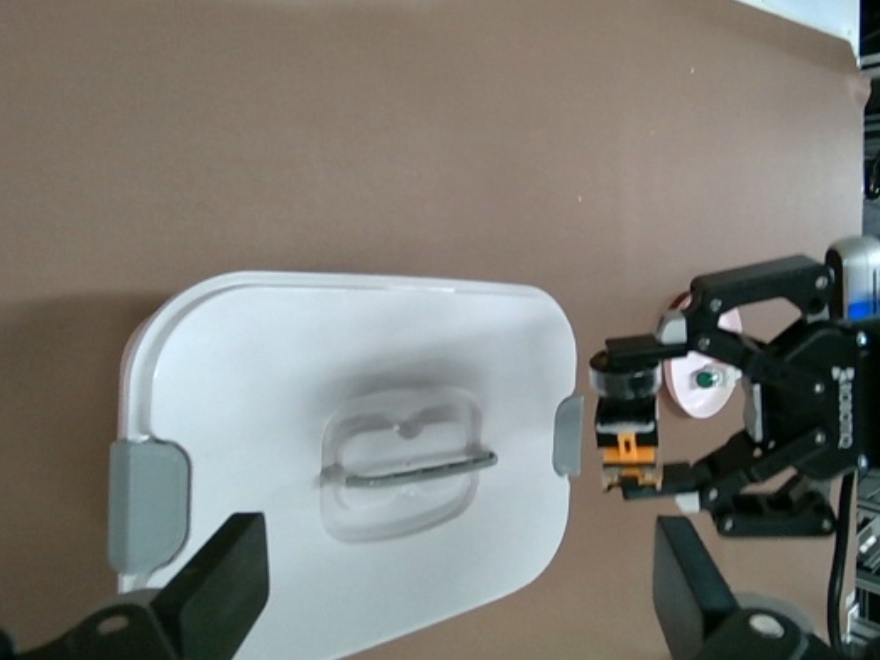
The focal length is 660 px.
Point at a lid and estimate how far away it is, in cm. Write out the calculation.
Pixel: (378, 413)
Edge pixels: (340, 657), (350, 276)
Size in pixels = sqrt((350 - 340)**2 + (657 - 276)**2) = 381 px
True size ~ 23.7 cm
Distance from the camera = focal length * true size / size in pixels = 660 * 23.7 / 381 = 41.1 cm
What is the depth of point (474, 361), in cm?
46.5
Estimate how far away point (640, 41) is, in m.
0.810
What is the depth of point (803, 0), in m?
1.094
